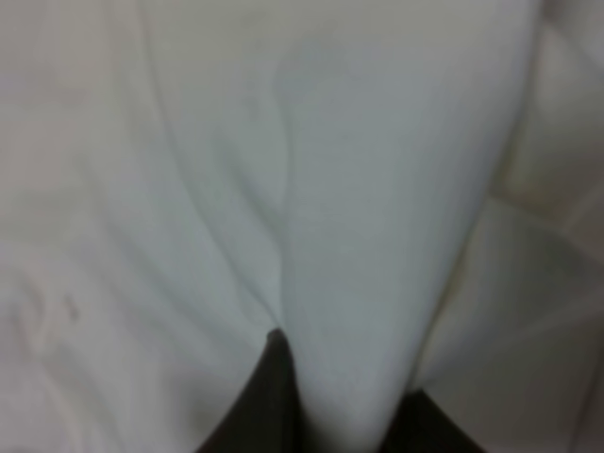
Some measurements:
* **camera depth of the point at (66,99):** 217 millimetres.
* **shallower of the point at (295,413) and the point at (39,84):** The point at (295,413).
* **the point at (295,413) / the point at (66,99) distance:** 172 millimetres.
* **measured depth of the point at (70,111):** 218 millimetres.
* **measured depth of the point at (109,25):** 214 millimetres.
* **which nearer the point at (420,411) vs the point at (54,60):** The point at (420,411).
